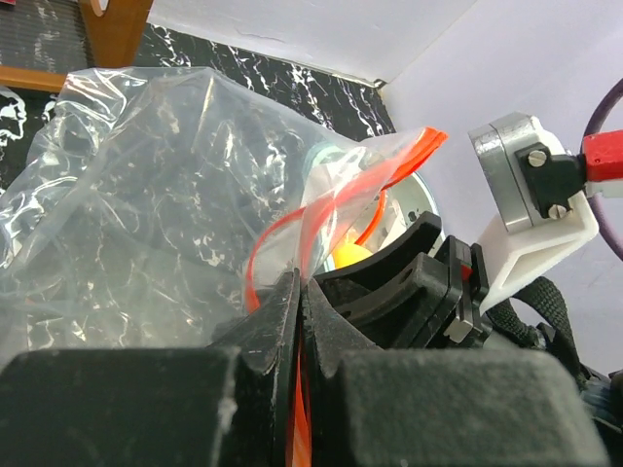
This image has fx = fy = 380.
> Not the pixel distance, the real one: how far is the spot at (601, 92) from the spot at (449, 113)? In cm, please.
26.9 cm
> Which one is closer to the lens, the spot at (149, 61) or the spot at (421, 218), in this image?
the spot at (421, 218)
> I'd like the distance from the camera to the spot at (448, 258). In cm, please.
16.5 cm
